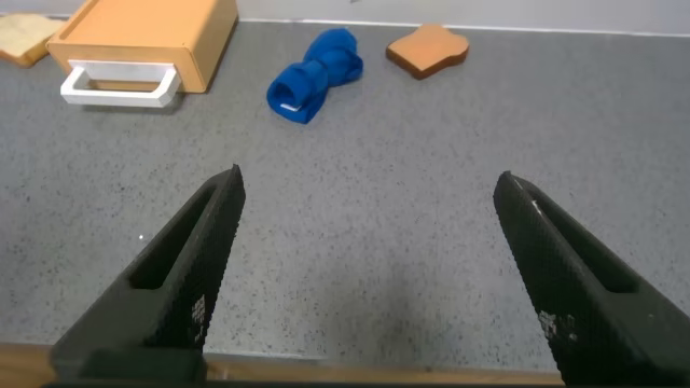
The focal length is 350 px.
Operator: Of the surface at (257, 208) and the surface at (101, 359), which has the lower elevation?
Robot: the surface at (257, 208)
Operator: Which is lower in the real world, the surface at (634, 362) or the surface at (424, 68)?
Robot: the surface at (424, 68)
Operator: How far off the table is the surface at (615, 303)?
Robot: roughly 0.27 metres
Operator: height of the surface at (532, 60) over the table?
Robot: roughly 0.00 metres
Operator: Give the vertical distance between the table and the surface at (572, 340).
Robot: roughly 0.26 metres
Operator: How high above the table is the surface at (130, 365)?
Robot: roughly 0.28 metres
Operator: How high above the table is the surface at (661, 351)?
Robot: roughly 0.28 metres
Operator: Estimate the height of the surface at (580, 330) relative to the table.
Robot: roughly 0.26 metres
